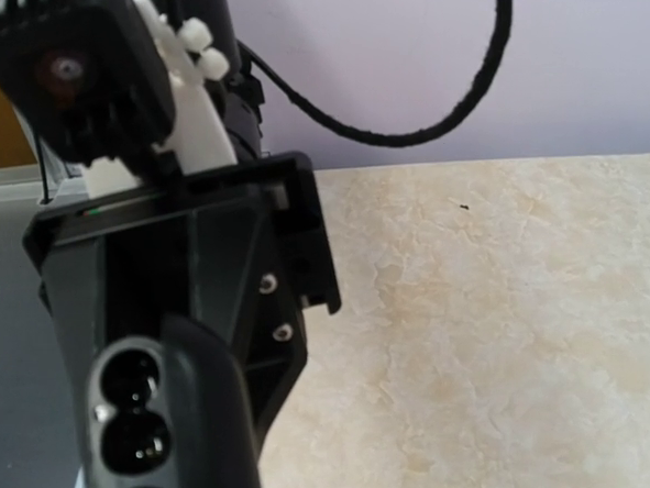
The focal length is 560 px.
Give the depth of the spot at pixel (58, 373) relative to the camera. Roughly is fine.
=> 20 in or so.
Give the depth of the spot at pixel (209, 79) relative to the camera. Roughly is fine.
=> 7 in or so.
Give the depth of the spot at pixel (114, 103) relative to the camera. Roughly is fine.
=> 5 in or so.
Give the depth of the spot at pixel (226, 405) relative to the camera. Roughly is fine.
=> 5 in or so.
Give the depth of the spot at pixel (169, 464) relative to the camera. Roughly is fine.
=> 4 in or so.
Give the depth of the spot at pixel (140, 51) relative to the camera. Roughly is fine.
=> 5 in or so.
